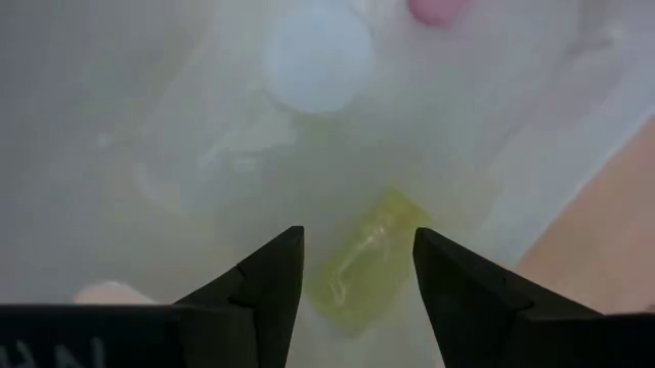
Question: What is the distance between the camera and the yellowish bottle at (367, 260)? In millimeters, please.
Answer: Roughly 151 millimeters.

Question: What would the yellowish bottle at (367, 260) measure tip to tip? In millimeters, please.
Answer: Roughly 68 millimeters at its longest.

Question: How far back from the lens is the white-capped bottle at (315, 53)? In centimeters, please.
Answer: Looks like 13.2 centimeters.

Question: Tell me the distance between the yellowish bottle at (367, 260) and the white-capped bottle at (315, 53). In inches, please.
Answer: The distance is about 3.6 inches.

